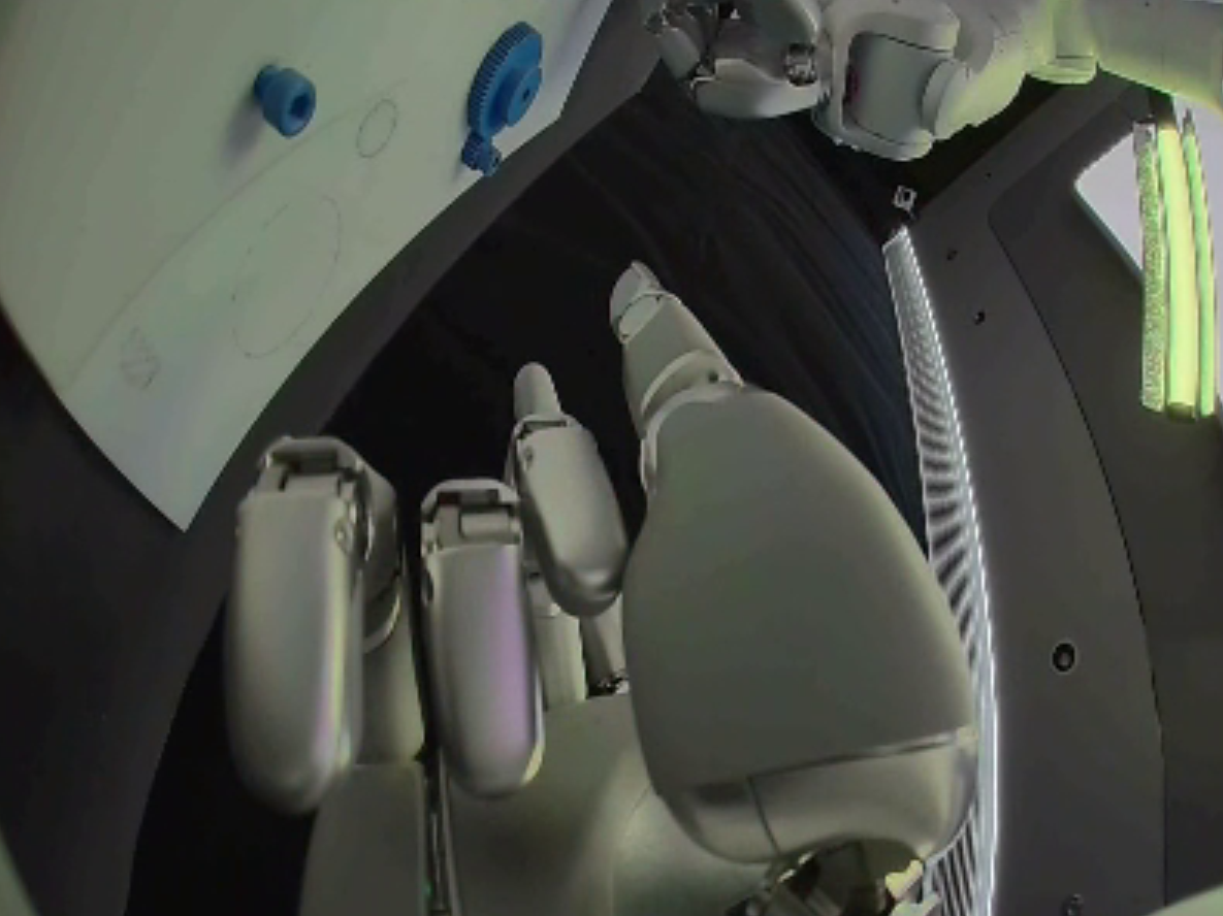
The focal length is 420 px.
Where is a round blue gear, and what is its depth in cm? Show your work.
Pixel: (509, 75)
Edges: (479, 138), (533, 30)
Span in the image = √((533 - 479)² + (138 - 30)²) = 121 px
Actual span ≈ 6.0 cm
Depth = focal length × actual span / span in the image = 420 × 6.0 / 121 = 20.8 cm
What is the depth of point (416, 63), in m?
0.134
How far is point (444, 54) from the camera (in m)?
0.148
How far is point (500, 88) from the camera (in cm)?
19.6
